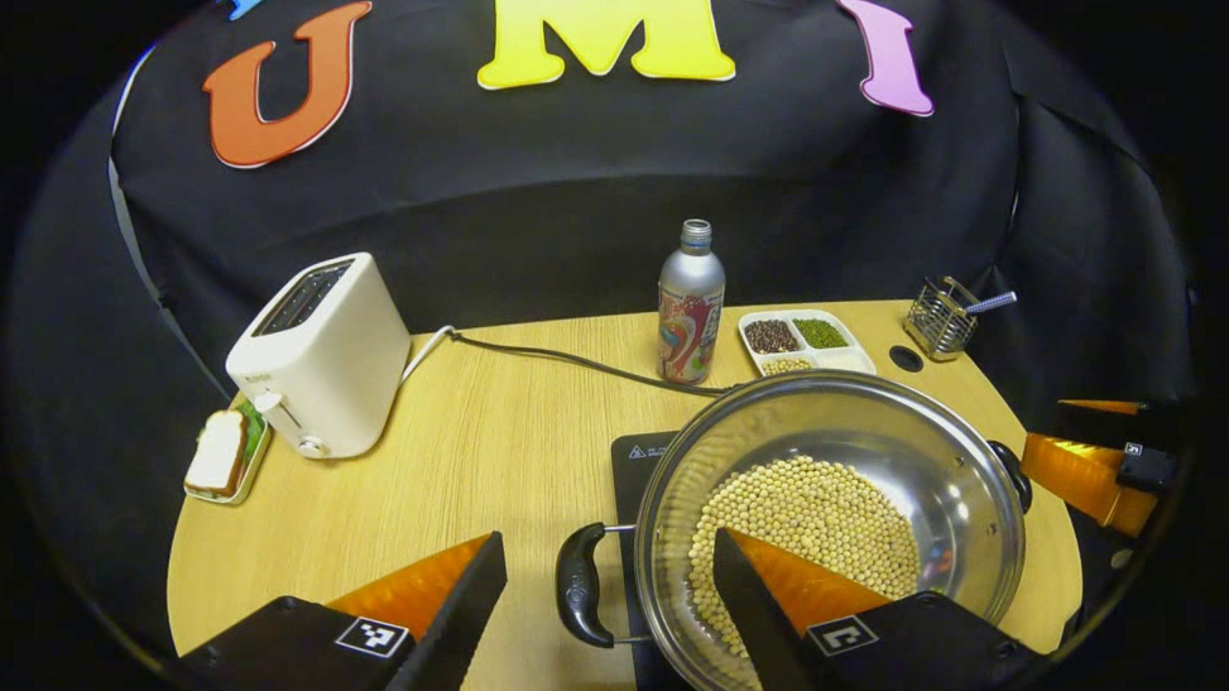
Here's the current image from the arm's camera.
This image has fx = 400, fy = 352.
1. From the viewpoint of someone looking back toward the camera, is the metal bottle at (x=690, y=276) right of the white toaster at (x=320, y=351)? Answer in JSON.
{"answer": "no"}
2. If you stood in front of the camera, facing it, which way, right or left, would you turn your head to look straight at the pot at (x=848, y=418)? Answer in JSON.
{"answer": "left"}
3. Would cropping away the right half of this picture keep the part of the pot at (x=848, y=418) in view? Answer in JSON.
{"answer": "no"}
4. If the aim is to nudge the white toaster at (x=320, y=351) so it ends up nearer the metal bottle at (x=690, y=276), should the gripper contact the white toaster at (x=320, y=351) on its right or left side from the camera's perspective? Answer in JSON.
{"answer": "left"}
